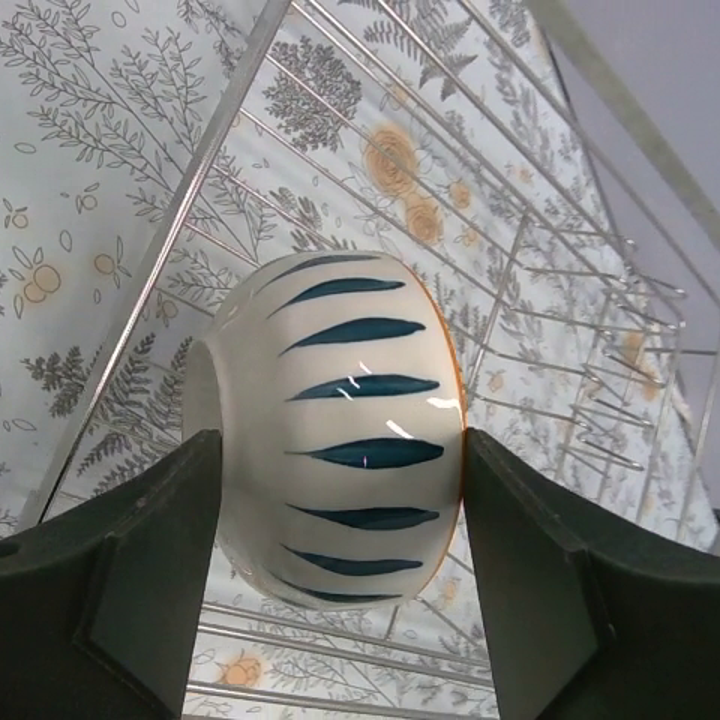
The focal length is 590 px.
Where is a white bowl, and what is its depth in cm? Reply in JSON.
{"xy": [323, 371], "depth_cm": 13.7}
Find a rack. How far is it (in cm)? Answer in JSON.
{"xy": [620, 345], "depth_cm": 48.9}
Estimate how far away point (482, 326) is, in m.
0.39
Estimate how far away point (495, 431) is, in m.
0.40
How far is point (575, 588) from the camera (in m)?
0.07
